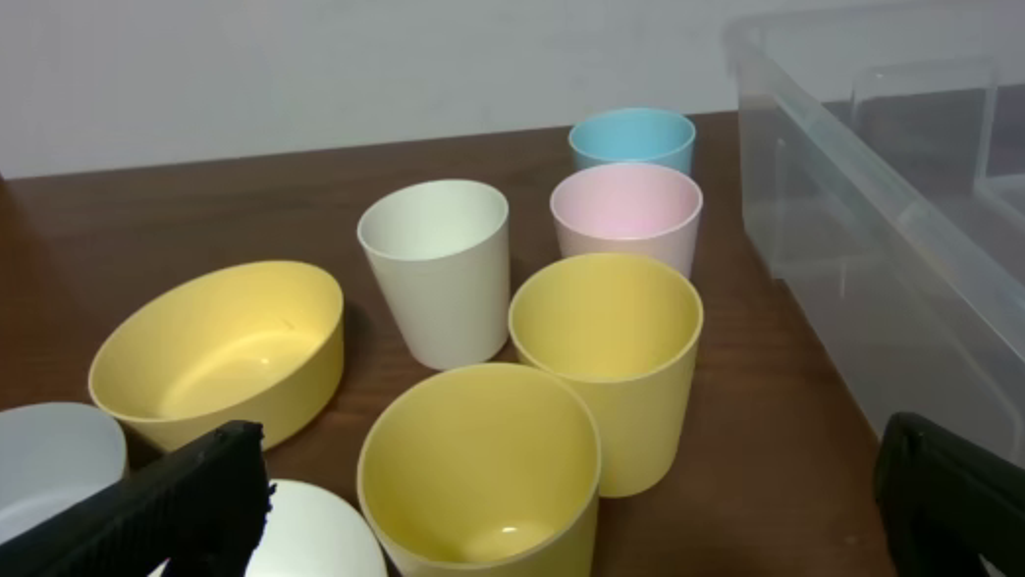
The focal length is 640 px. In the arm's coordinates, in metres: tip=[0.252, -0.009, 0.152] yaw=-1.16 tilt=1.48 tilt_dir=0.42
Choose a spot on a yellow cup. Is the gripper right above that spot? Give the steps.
Yellow cup: pixel (607, 309)
Going straight down, the gripper lands: below the picture
Error right in the picture ≈ 0.016 m
Error up in the picture ≈ 0.167 m
Picture right, in the arm's axes = (cos(yaw), sin(yaw)) = (cos(-1.16), sin(-1.16)) = (0.399, -0.917)
Picture up, in the arm's axes = (-sin(yaw), cos(yaw)) = (0.917, 0.399)
Move = error right · picture right + error up · picture up = 0.016 · (0.399, -0.917) + 0.167 · (0.917, 0.399) = (0.160, 0.052) m
Target = tip + move = (0.252, -0.009) + (0.160, 0.052) = (0.412, 0.043) m
Length of the move = √(0.160² + 0.052²) = 0.168 m
Lined up (within 0.02 m)? 0.168 ≥ 0.02, so no
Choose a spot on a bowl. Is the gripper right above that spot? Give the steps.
Bowl: pixel (224, 354)
Going straight down, the gripper lands: below the picture
Error right in the picture ≈ -0.205 m
Error up in the picture ≈ 0.213 m
Picture right, in the arm's axes = (cos(yaw), sin(yaw)) = (cos(-1.16), sin(-1.16)) = (0.399, -0.917)
Picture up, in the arm's axes = (-sin(yaw), cos(yaw)) = (0.917, 0.399)
Move = error right · picture right + error up · picture up = -0.205 · (0.399, -0.917) + 0.213 · (0.917, 0.399) = (0.114, 0.273) m
Target = tip + move = (0.252, -0.009) + (0.114, 0.273) = (0.366, 0.264) m
Length of the move = √(0.114² + 0.273²) = 0.296 m
Lined up (within 0.02 m)? 0.296 ≥ 0.02, so no
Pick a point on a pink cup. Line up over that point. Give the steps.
Pink cup: pixel (625, 205)
Going straight down, the gripper lands: below the picture
Error right in the picture ≈ 0.031 m
Error up in the picture ≈ 0.247 m
Picture right, in the arm's axes = (cos(yaw), sin(yaw)) = (cos(-1.16), sin(-1.16)) = (0.399, -0.917)
Picture up, in the arm's axes = (-sin(yaw), cos(yaw)) = (0.917, 0.399)
Move = error right · picture right + error up · picture up = 0.031 · (0.399, -0.917) + 0.247 · (0.917, 0.399) = (0.239, 0.070) m
Target = tip + move = (0.252, -0.009) + (0.239, 0.070) = (0.491, 0.061) m
Length of the move = √(0.239² + 0.070²) = 0.249 m
Lined up to begin with (within 0.02 m)? 0.249 ≥ 0.02, so no
